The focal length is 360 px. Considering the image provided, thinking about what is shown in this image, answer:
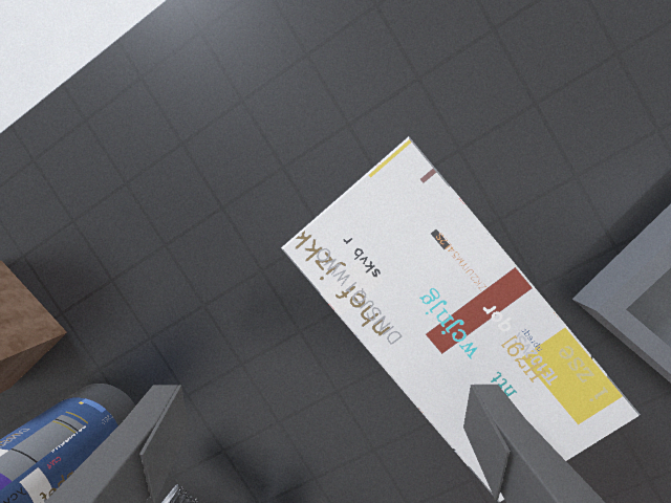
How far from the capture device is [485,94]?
15.7 centimetres

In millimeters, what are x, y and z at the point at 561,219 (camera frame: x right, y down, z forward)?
(101, -14, 161)

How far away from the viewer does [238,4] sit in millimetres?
164

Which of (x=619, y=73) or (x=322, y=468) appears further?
(x=322, y=468)

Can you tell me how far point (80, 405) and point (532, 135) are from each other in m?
0.248

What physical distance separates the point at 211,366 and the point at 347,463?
0.288ft

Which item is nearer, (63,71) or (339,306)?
(339,306)

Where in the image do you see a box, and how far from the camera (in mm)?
[451,309], 147 mm

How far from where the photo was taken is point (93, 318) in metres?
0.193

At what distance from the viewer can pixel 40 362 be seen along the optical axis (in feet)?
0.658

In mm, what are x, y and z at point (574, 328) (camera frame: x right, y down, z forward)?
(110, 36, 167)

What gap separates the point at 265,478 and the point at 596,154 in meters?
0.226

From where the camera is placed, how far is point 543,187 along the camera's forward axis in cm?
16.0

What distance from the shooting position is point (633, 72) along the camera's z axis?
15.0cm

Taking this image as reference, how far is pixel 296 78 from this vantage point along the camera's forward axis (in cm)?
16.5

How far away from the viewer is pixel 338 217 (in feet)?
0.482

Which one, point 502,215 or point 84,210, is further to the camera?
point 84,210

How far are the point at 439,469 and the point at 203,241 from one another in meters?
0.166
